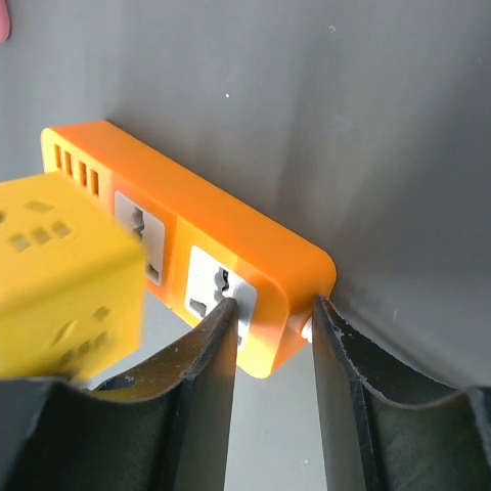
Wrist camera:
| measured depth of the cube | 118 mm. |
| the cube horizontal side vs hand | Left. |
